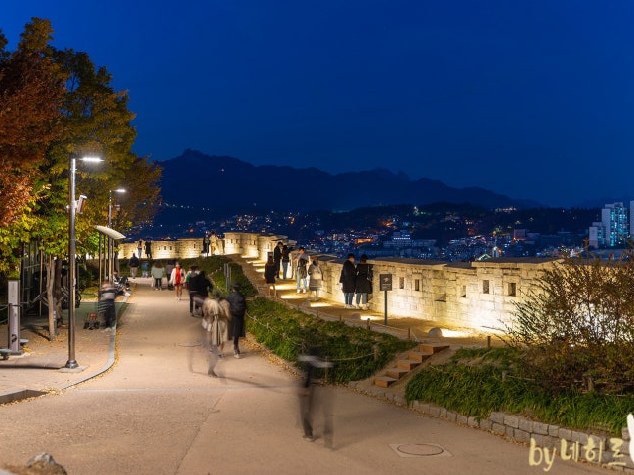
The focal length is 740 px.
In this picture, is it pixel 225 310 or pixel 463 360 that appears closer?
pixel 463 360

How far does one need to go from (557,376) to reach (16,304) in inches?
507

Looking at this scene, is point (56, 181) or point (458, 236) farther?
point (458, 236)

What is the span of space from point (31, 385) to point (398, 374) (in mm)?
7202

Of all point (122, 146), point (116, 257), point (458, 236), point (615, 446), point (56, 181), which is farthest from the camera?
point (458, 236)

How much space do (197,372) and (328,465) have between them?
740cm

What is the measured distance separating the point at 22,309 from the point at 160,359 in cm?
1129

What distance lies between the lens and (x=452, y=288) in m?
19.5

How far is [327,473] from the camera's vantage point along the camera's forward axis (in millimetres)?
9268

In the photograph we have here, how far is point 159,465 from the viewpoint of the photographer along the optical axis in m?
9.46

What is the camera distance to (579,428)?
10.3 m

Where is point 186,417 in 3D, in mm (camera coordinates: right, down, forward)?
(-2140, 2951, 12123)

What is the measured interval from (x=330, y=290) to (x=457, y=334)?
8.11 meters

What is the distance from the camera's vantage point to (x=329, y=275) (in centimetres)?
2544

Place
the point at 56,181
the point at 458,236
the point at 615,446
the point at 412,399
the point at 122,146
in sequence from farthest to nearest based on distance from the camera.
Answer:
1. the point at 458,236
2. the point at 122,146
3. the point at 56,181
4. the point at 412,399
5. the point at 615,446

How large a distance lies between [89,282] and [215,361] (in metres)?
25.2

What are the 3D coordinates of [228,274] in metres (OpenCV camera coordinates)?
(-3.56, 1.48, 29.96)

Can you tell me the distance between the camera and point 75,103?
1034 inches

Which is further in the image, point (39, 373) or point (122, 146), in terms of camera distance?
point (122, 146)

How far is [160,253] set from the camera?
59197 millimetres

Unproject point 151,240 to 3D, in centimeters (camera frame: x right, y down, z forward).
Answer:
(-1385, 25, 6196)

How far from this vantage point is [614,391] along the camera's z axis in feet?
35.0

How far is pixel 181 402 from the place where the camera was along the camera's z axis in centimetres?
1336
